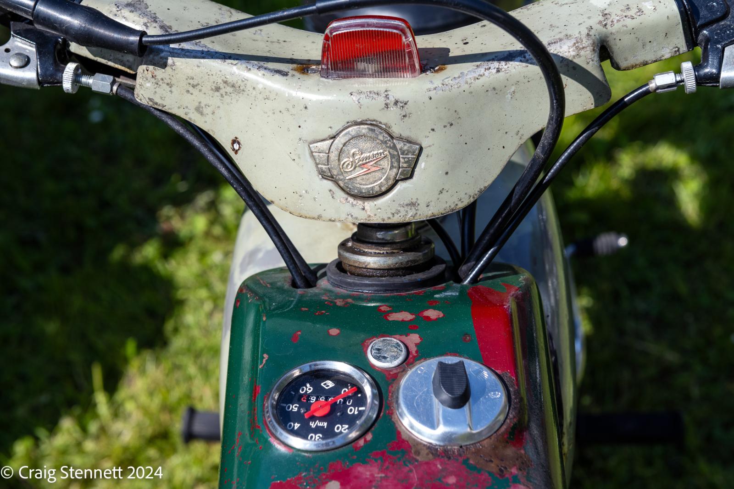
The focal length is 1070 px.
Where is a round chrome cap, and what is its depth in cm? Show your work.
Position in the image: (446, 418)
Opposite edges: (396, 403), (507, 406)
Size in pixels = sqrt((507 - 396)^2 + (406 - 403)^2) = 111 px
Real size ≈ 5.9 cm
Depth = focal length * real size / size in pixels = 1070 * 5.9 / 111 = 56.9 cm
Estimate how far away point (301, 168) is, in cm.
60.1
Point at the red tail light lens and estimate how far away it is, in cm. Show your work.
Position in the image: (369, 48)
Opposite edges: (322, 47), (417, 49)
Size in pixels = sqrt((417 - 322)^2 + (49 - 47)^2) = 95 px
Real size ≈ 5.1 cm
Depth = focal length * real size / size in pixels = 1070 * 5.1 / 95 = 57.4 cm
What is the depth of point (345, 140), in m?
0.585
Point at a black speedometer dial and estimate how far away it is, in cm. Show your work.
Position in the image: (323, 405)
Opposite edges: (266, 419), (377, 393)
Size in pixels = sqrt((377 - 266)^2 + (419 - 393)^2) = 114 px
Real size ≈ 6.2 cm
Depth = focal length * real size / size in pixels = 1070 * 6.2 / 114 = 58.2 cm
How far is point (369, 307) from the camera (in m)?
0.627
